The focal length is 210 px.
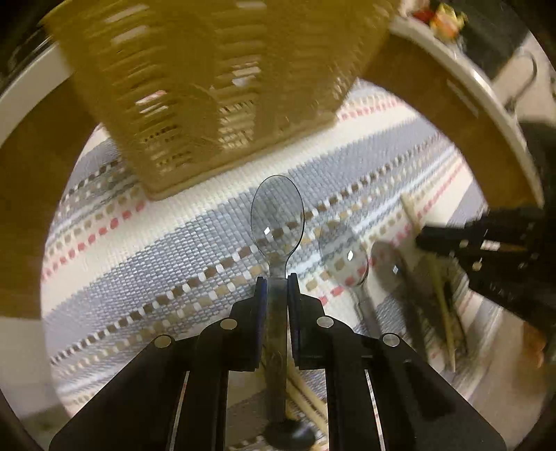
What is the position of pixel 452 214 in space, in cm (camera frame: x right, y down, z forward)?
(18.5, -1.7, 17.0)

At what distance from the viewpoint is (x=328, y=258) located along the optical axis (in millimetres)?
132

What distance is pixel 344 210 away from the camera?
0.144m

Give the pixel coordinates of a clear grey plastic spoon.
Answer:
(277, 217)

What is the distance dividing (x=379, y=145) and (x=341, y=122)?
4.2 cm

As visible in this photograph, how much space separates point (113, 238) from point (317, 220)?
0.137 m

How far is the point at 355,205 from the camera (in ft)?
0.481

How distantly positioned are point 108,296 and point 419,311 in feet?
0.728

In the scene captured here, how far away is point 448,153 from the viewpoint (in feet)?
0.656

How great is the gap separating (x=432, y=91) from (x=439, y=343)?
733 mm

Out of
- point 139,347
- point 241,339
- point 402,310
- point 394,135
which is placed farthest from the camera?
point 394,135

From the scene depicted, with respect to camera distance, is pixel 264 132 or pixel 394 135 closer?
pixel 264 132

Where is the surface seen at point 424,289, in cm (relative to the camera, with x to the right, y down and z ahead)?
(11.8, 4.8, 13.8)

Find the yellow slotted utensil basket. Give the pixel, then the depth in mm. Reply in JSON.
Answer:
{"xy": [215, 86], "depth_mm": 73}

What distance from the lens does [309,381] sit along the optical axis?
10.6cm

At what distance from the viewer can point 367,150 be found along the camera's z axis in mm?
166

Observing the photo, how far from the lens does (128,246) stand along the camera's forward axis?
0.111 m

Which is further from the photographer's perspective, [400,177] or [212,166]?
[400,177]

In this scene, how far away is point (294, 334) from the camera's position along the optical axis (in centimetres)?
7.6
